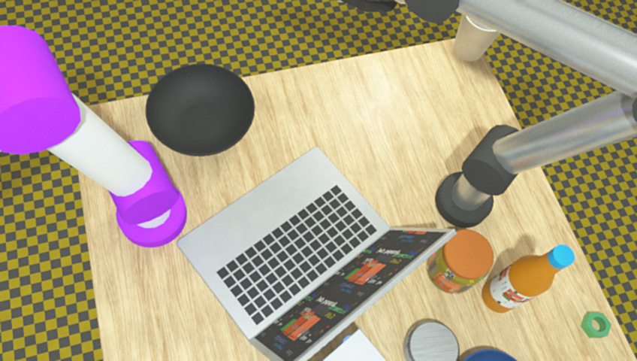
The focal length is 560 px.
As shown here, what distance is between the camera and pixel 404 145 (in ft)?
3.528

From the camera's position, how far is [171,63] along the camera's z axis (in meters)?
2.199

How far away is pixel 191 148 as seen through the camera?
101.6 cm

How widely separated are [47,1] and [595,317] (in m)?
2.260

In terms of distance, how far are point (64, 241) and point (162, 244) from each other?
43.06 inches

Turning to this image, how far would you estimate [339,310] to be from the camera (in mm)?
779

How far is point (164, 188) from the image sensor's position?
803 millimetres

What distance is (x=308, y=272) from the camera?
3.080 ft

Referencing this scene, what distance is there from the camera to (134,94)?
212.4cm

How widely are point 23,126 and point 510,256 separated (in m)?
0.800

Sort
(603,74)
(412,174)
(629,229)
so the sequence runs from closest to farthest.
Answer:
(603,74) < (412,174) < (629,229)

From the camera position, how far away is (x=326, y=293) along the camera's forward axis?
870 millimetres

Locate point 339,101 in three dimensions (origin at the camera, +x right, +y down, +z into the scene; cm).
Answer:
(4.2, -15.5, 110.4)

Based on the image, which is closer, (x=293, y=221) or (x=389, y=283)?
(x=389, y=283)

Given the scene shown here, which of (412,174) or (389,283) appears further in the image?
(412,174)

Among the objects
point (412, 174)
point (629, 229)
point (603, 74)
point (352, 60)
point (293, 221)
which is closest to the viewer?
point (603, 74)

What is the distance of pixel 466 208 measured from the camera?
3.230ft

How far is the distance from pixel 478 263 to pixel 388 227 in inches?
6.78

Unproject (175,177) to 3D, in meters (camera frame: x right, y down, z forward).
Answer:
(-0.256, -0.005, 1.002)

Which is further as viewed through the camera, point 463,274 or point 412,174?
point 412,174

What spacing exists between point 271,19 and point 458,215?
160.1cm

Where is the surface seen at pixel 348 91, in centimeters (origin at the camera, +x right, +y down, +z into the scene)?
(6.1, -17.8, 111.6)

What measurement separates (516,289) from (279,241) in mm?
386
